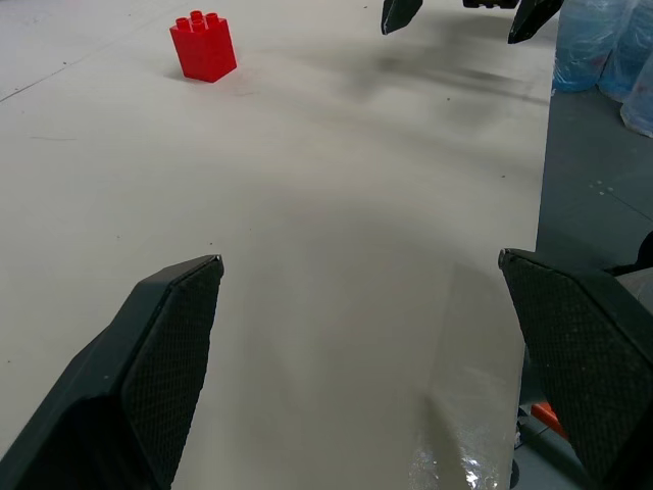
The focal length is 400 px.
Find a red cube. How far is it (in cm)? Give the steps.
Location: (203, 45)
Edges: (178, 54), (230, 38)
Apparent span = √((230 - 178)² + (54 - 38)²) = 54 px
Physical span ≈ 4.2 cm
Depth = focal length × physical span / apparent span = 400 × 4.2 / 54 = 31.1 cm
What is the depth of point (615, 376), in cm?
6.2
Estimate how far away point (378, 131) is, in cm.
25.4
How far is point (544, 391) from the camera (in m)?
0.082
